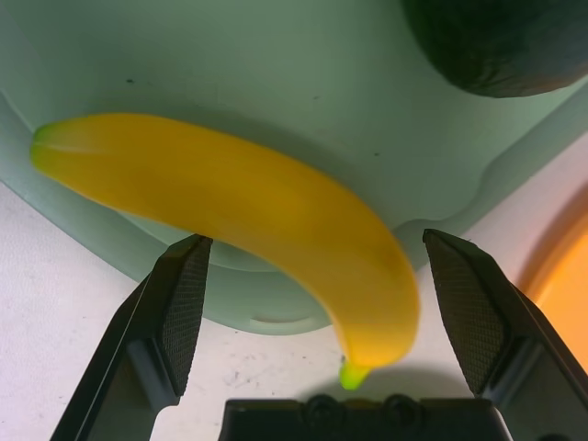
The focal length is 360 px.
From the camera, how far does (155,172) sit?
0.359 ft

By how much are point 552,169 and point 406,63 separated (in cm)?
7.9

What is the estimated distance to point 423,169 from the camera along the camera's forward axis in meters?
0.146

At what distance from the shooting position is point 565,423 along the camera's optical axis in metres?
0.070

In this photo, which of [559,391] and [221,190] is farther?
[221,190]

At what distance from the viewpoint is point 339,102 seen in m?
0.133

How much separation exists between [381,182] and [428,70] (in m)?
0.044

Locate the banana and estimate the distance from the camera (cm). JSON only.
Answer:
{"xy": [247, 207], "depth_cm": 11.6}

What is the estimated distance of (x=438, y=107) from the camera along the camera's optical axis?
135 mm

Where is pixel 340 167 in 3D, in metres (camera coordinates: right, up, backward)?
(0.020, 0.021, -0.144)

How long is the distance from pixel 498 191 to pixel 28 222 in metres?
0.191

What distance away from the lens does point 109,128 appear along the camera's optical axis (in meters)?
0.111

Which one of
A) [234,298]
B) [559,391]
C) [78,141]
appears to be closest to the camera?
[559,391]

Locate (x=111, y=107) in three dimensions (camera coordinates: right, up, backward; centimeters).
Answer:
(-6.5, 4.2, -13.2)

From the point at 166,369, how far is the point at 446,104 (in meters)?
0.128

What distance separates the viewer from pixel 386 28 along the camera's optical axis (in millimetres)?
122

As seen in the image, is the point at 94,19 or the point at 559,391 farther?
the point at 94,19

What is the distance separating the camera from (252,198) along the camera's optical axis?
0.116m
